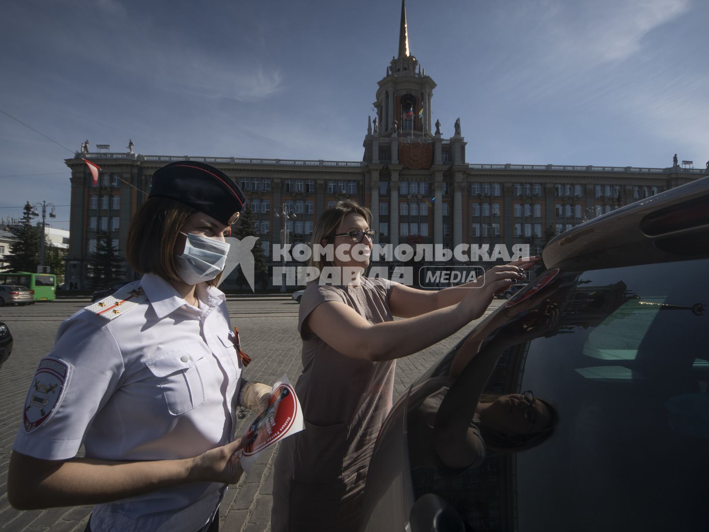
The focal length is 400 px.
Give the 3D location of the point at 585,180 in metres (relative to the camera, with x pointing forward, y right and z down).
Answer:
(60.12, 35.47, -13.10)

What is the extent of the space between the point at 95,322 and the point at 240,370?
2.19 feet

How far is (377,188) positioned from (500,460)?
60.4 meters

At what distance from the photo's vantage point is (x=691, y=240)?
977 millimetres

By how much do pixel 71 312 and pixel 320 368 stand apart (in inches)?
972

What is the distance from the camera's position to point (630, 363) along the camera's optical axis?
3.50 ft

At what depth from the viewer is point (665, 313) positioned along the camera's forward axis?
1.06 m

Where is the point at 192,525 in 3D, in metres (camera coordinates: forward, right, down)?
(1.31, -0.53, 0.85)

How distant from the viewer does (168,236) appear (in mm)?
1370

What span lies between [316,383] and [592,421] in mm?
1041

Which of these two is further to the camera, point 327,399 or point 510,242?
point 510,242

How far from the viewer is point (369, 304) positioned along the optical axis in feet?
6.27

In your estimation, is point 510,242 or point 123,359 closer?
point 123,359

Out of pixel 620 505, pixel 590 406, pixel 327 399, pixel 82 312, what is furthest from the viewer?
pixel 327 399

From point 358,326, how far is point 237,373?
536mm

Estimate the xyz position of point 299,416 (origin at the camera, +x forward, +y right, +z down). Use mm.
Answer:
(1214, -166, 458)

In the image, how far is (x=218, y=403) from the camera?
136 cm

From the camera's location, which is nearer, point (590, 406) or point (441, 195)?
point (590, 406)

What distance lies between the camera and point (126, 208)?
2249 inches

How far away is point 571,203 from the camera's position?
60.6 meters

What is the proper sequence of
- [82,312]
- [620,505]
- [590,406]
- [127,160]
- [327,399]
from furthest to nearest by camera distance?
[127,160]
[327,399]
[82,312]
[590,406]
[620,505]

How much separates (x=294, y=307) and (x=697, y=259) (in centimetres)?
2152

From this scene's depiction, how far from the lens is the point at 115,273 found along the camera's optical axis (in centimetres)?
5052
